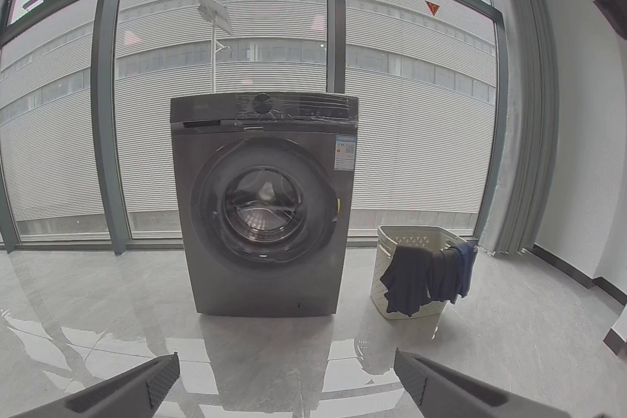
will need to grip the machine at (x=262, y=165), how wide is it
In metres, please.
0.580 metres
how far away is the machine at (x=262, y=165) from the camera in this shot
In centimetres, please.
69.3 centimetres from the camera.
